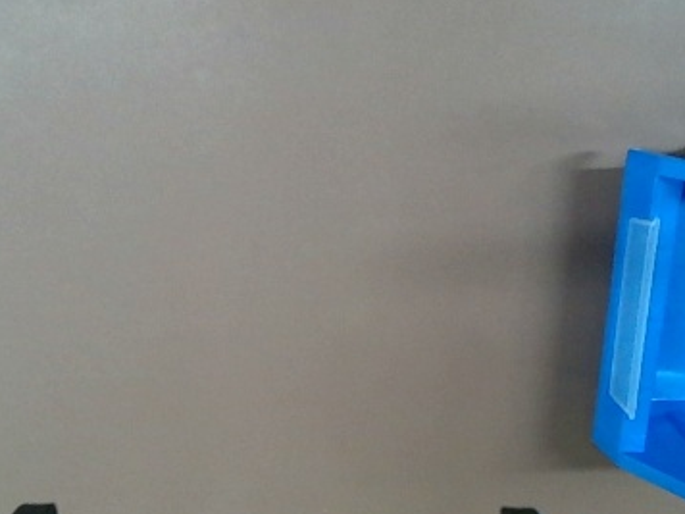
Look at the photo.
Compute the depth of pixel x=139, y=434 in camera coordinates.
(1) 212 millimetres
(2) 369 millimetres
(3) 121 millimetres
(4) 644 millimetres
(4) 644 millimetres
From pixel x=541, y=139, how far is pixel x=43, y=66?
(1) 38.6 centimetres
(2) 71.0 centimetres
(1) 38.6 centimetres
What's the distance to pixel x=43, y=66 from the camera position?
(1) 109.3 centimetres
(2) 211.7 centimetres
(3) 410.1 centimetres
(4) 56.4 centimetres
(4) 56.4 centimetres
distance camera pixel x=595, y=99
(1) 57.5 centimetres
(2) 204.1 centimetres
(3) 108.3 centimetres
(1) 57.5 centimetres
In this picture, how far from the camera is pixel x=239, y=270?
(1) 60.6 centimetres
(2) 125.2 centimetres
(1) 60.6 centimetres
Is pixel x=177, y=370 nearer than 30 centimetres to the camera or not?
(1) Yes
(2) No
(2) No
